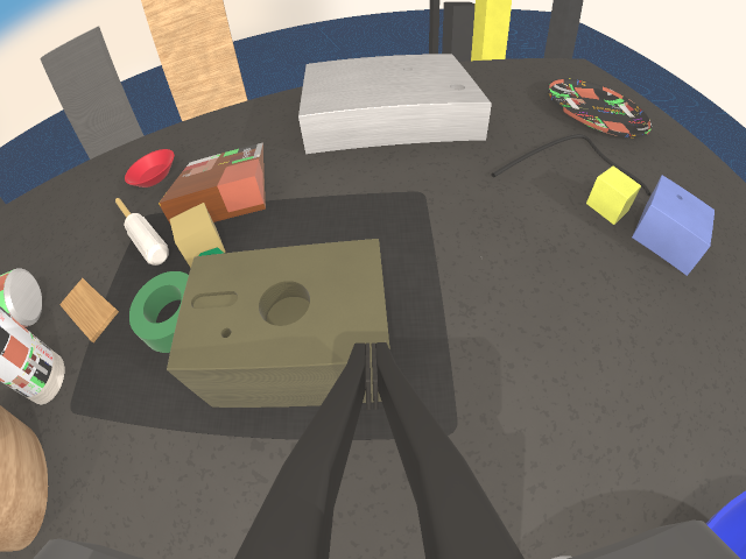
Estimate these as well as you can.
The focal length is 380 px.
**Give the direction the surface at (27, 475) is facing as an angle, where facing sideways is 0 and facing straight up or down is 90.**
8°.

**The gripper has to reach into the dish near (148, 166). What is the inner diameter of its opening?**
6 cm.

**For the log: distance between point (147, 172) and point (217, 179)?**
15 cm.

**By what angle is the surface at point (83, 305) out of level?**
0°.

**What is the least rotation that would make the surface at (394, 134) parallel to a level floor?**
90°.

